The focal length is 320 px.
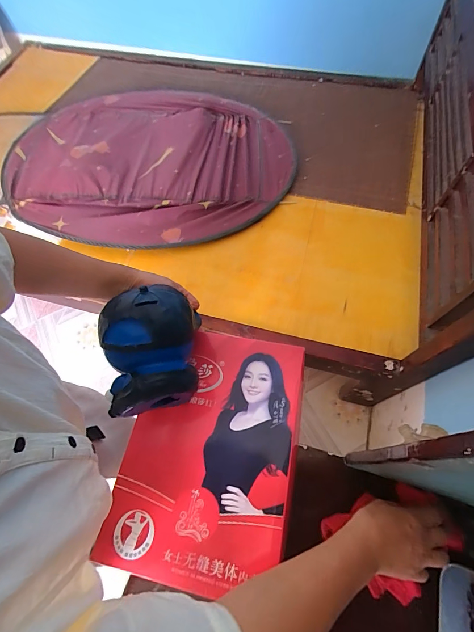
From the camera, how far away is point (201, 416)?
19.69 inches

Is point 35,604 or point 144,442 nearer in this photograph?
point 35,604

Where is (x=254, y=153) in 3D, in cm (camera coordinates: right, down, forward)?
(7.3, -69.9, 135.0)

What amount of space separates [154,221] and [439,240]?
37.70 inches

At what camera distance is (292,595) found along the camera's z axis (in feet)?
1.04

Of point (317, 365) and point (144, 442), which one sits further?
point (317, 365)

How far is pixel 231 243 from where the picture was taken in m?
1.19

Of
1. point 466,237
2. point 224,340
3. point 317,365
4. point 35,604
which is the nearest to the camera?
point 35,604

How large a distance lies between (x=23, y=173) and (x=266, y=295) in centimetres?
119.5

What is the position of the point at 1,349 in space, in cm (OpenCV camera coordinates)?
(-20.4, 2.9, 27.8)

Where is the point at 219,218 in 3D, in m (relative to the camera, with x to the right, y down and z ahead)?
(-0.067, -0.373, 1.202)

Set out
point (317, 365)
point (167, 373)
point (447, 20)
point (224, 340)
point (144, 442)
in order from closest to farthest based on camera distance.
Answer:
1. point (167, 373)
2. point (144, 442)
3. point (224, 340)
4. point (317, 365)
5. point (447, 20)

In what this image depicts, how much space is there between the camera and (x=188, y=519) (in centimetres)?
43.9

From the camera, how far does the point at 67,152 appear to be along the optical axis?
4.505ft

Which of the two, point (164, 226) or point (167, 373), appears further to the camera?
point (164, 226)

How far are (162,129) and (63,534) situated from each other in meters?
1.58

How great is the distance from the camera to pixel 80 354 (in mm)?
1528

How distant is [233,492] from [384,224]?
110.2 cm

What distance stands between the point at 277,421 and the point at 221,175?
117.1 cm

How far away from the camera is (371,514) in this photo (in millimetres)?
414

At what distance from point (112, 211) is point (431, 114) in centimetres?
126.8

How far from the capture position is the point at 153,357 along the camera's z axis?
42.3 cm

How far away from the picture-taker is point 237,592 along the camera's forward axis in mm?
320
